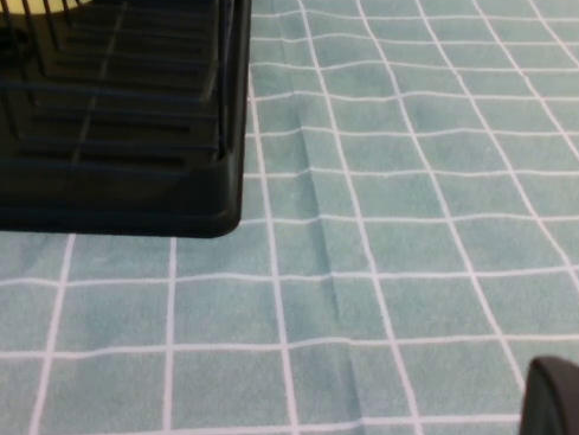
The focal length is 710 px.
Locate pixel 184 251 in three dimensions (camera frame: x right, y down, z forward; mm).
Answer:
(-51, 17, 348)

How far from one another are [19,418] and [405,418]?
0.15 metres

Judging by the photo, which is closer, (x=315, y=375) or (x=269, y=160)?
(x=315, y=375)

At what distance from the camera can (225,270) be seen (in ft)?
1.12

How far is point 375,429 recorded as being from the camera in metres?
0.28

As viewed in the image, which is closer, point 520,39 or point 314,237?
point 314,237

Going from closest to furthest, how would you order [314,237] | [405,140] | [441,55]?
[314,237] → [405,140] → [441,55]

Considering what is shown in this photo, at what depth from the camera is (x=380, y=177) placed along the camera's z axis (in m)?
0.41

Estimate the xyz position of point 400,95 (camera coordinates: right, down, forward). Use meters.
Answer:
(0.075, -0.083, 0.483)

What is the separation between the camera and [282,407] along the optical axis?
0.29m

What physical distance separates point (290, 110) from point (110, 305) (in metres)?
0.19

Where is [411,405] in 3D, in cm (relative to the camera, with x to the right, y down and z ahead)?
(5.0, 7.7, 29.4)

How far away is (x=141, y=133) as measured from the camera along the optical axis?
1.324 ft

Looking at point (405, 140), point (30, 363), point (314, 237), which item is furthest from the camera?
point (405, 140)

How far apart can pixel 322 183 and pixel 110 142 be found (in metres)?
0.12

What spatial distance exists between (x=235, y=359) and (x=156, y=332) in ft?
0.12

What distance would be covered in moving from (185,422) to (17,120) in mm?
215

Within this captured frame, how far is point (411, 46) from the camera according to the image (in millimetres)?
540

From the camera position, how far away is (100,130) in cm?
40.3

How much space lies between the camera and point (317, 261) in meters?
0.35

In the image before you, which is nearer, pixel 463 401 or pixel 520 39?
pixel 463 401

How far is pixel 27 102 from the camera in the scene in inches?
16.43

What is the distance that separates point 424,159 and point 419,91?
0.08 meters
